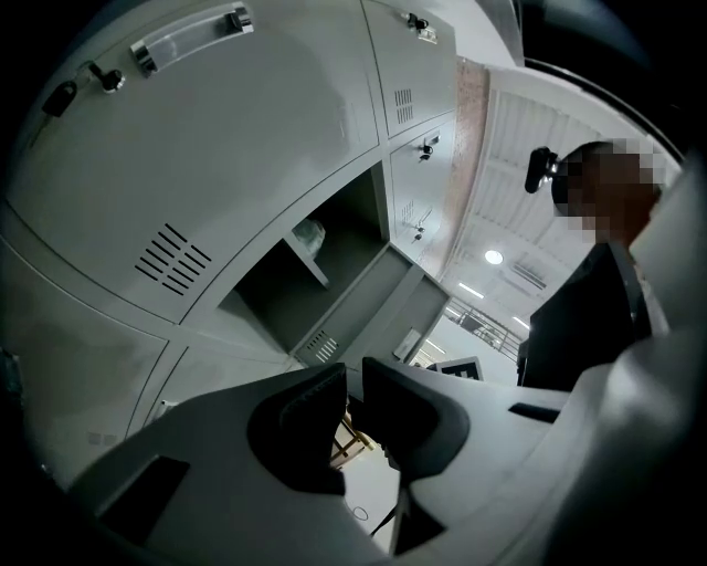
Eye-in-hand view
How far is the surface at (268, 163) to the surface at (463, 259)? (in mm)
I get 5774 millimetres.
How far is the surface at (447, 163) to the surface at (318, 292)? (in mm)
I get 672 millimetres.
How far is the surface at (474, 187) to the surface at (356, 207)? (in mm)
I get 4127 millimetres.
Give me the depth of the surface at (268, 163). (in mm)
Close to 155 millimetres.
